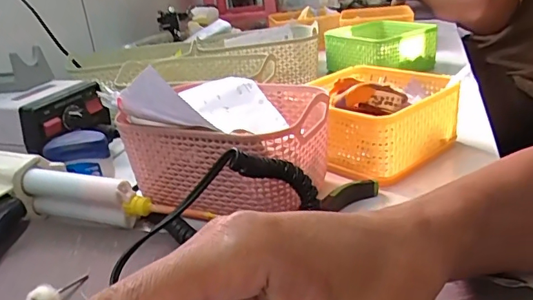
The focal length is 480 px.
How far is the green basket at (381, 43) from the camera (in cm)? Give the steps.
Edge pixels: (325, 46), (437, 45)
True size ≈ 18.0 cm
Size in pixels = √((437 − 325)² + (46 − 45)²) = 112 px
Depth = focal length × true size / size in pixels = 480 × 18.0 / 112 = 77.1 cm
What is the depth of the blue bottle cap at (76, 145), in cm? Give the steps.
Edge pixels: (42, 148), (108, 143)
True size ≈ 6.3 cm
Size in pixels = √((108 − 42)² + (148 − 143)²) = 66 px
Depth = focal length × true size / size in pixels = 480 × 6.3 / 66 = 45.8 cm
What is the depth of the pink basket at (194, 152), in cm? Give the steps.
Edge pixels: (114, 123), (328, 111)
True size ≈ 17.9 cm
Size in pixels = √((328 − 114)² + (123 − 111)²) = 214 px
Depth = focal length × true size / size in pixels = 480 × 17.9 / 214 = 40.1 cm
